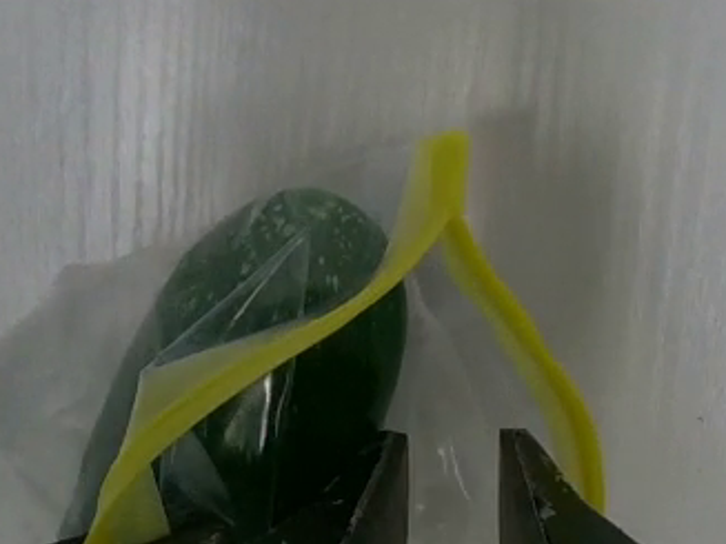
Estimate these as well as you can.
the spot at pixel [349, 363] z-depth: 0.138 metres.
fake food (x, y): [345, 376]
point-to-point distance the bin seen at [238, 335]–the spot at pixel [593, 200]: No bin in this image.
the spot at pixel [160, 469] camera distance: 0.124 metres.
